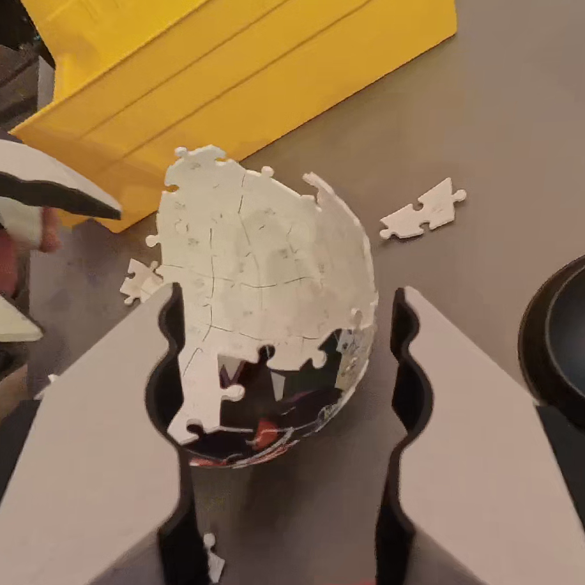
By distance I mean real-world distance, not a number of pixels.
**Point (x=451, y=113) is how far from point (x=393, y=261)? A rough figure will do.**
10 centimetres

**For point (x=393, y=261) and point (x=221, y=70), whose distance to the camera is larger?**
Point (x=221, y=70)

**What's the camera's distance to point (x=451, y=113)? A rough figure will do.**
30 centimetres

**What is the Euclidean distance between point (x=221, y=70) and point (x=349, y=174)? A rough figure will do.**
9 centimetres

